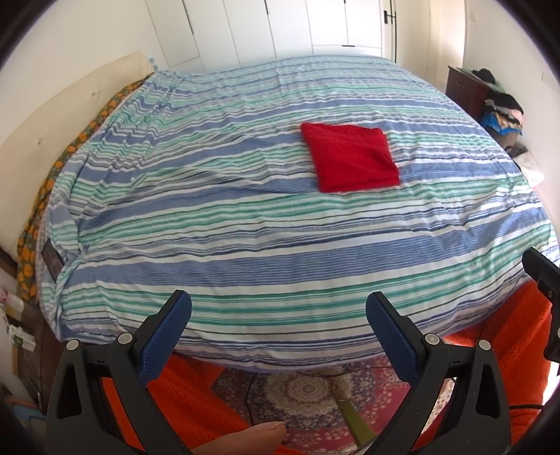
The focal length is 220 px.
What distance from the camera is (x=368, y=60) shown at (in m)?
1.08

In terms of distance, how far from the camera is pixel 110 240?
17.89 inches

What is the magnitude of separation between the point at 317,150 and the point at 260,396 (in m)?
0.79

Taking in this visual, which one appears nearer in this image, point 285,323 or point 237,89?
point 285,323

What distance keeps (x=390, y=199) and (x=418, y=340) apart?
37.6 cm

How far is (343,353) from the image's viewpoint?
26.5 centimetres

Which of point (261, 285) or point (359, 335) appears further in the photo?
point (261, 285)

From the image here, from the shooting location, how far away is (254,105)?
749mm

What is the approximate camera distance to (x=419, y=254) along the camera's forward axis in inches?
12.01

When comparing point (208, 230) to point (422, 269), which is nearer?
point (422, 269)

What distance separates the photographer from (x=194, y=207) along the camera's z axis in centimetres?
46.3

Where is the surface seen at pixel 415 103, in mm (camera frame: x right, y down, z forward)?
(557, -516, 620)

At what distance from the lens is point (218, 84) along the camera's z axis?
1.05m

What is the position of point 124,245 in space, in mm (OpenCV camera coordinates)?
(-374, 35, 433)

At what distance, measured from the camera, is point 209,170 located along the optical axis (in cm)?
52.2

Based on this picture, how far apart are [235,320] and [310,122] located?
0.58 metres

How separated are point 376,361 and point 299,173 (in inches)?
26.37

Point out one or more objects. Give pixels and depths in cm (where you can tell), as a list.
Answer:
- striped bed cover (244,224): 40.8 cm
- patterned rug (308,391): 58.3 cm
- red garment (351,161): 45.0 cm
- orange blanket (507,350)
